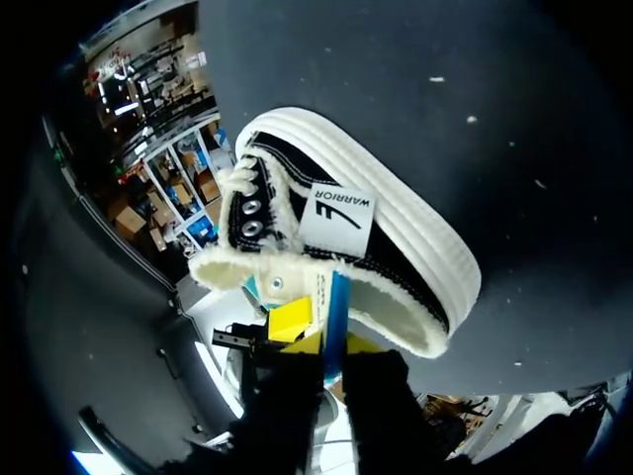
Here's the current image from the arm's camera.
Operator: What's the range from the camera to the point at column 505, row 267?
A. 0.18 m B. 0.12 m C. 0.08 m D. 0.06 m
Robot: C
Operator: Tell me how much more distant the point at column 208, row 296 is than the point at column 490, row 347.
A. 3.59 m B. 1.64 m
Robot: A
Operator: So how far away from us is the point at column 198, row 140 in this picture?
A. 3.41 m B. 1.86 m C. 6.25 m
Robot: B
